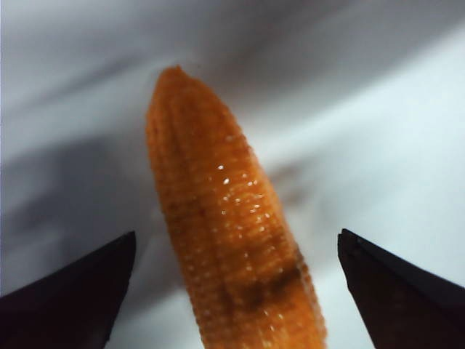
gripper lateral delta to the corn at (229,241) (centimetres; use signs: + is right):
-0.3
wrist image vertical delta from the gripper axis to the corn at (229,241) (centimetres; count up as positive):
0.6
